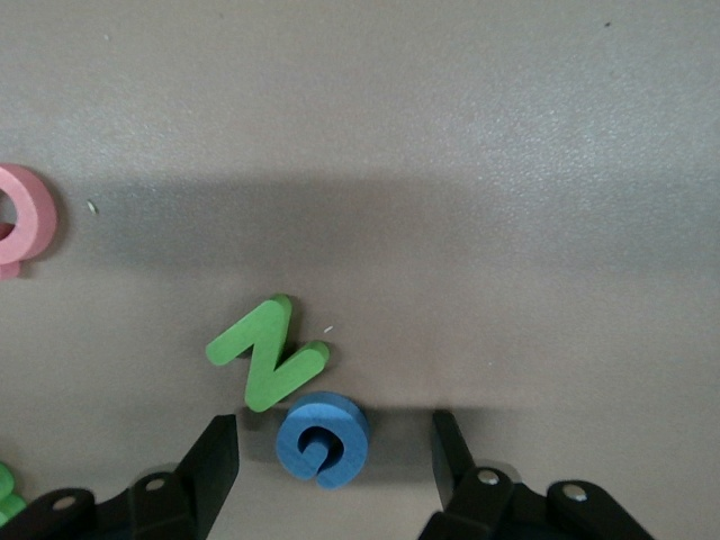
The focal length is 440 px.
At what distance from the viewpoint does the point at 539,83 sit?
0.126 m

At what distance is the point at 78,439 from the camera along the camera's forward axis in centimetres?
16.1

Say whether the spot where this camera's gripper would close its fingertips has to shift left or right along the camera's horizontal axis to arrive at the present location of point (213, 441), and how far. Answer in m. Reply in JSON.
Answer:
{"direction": "left", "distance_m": 0.035}

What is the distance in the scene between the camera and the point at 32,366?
0.157 meters

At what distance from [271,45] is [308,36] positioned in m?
0.012

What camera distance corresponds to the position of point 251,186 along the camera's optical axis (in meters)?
0.138

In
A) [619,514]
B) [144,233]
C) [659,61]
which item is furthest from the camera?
[144,233]

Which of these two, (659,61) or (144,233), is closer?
(659,61)

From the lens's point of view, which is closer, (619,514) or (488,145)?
(619,514)

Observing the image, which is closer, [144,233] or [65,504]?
[65,504]

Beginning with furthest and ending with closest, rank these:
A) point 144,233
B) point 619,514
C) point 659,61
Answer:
point 144,233 > point 659,61 > point 619,514

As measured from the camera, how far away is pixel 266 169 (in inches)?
5.40

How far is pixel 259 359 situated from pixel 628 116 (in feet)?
0.442

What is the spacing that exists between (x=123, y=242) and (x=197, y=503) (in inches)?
3.38

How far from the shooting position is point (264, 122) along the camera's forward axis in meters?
0.134

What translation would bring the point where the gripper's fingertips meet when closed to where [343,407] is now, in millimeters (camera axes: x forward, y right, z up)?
(-19, 4, 15)

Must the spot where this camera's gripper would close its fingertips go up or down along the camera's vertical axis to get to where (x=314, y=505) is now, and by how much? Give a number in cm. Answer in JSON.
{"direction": "down", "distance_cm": 2.6}

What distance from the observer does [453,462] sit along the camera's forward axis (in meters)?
0.120

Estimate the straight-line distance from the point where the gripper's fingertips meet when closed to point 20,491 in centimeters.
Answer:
12.5

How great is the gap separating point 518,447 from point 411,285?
6.7 cm

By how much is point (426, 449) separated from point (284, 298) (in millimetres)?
72

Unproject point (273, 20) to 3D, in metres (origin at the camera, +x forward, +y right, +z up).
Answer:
(0.129, -0.026, 0.075)

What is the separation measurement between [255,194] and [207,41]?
48 mm

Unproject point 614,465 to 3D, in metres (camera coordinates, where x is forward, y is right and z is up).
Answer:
(0.146, 0.085, -0.066)

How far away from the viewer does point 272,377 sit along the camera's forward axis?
0.470ft

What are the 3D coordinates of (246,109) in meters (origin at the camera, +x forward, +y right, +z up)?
(0.134, -0.036, 0.050)

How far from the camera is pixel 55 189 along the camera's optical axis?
14.4 cm
